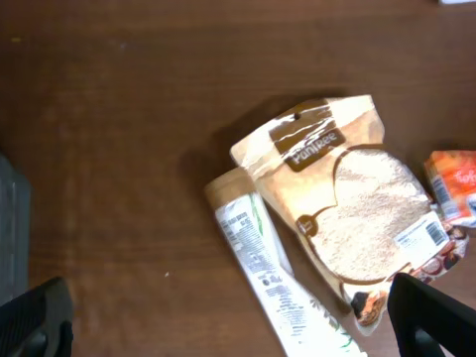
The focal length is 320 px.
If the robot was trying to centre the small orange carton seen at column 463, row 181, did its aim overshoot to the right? no
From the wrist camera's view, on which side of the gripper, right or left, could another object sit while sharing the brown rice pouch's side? right
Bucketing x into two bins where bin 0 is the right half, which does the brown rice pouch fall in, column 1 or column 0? column 0
